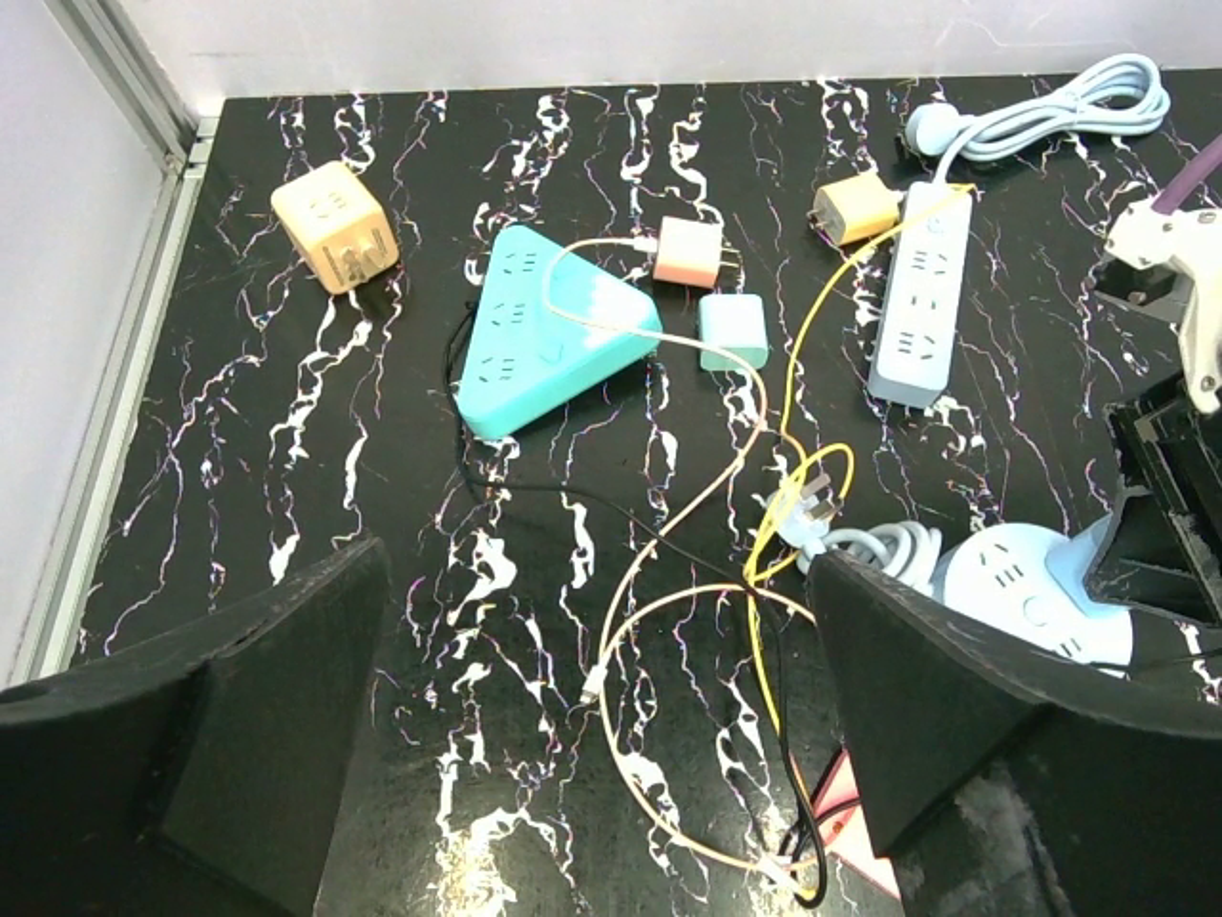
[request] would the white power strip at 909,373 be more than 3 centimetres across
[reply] Yes
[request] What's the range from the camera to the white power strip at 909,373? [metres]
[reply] Around 0.459 metres.
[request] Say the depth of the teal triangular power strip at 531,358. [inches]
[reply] Somewhere near 17.8 inches.
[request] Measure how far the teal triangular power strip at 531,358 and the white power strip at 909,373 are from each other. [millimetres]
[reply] ~233 millimetres
